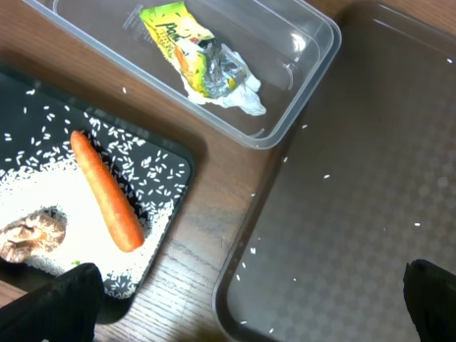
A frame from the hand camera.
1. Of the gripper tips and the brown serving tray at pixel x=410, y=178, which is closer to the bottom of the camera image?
the gripper tips
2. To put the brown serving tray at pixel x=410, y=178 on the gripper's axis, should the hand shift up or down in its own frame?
down
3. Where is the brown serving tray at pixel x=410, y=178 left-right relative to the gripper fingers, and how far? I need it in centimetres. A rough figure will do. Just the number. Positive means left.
-18
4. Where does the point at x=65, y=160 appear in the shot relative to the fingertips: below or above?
above
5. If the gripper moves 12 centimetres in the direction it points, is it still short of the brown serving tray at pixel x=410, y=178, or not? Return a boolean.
true
